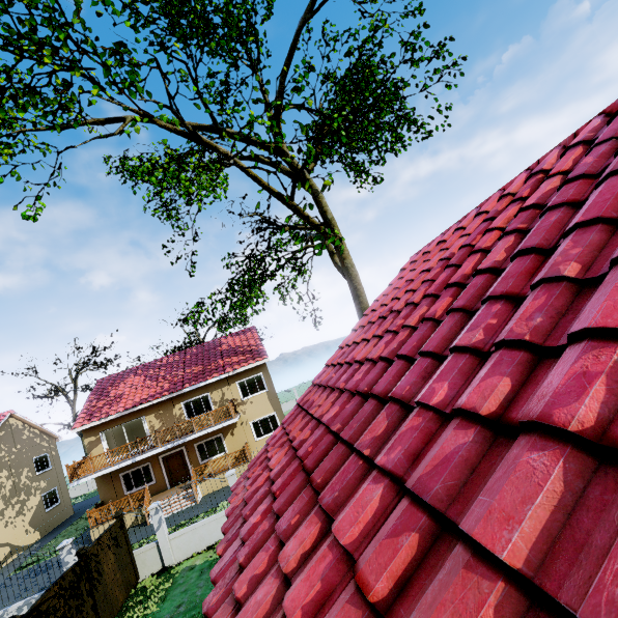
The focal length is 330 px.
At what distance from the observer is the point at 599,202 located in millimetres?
2151

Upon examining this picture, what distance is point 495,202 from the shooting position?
16.2 feet

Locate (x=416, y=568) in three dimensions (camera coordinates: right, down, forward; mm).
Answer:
(474, 1151, 1465)

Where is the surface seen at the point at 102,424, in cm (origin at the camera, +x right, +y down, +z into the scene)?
(-1404, 787, 2226)

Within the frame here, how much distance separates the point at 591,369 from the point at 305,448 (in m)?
3.22

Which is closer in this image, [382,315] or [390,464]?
[390,464]

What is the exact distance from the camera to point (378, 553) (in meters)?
1.59

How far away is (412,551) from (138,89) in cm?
1028

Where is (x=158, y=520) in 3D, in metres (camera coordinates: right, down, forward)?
(-5.93, 8.31, 12.89)

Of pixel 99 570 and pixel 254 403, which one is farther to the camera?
pixel 254 403

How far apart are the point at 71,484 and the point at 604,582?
81.6ft

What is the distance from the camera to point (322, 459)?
3.40 m

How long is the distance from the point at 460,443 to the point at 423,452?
0.40 meters

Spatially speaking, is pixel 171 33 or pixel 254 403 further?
pixel 254 403

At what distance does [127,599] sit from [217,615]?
12781 mm

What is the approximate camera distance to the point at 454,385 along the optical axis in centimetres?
220

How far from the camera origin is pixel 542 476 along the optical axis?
1195 millimetres

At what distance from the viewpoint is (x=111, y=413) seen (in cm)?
2195

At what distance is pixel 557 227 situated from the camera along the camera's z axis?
256cm

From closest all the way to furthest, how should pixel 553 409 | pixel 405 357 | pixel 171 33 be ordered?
pixel 553 409 < pixel 405 357 < pixel 171 33

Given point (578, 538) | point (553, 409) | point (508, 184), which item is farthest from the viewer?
point (508, 184)

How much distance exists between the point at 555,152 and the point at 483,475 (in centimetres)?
425

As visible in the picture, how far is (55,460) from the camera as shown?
96.3 feet
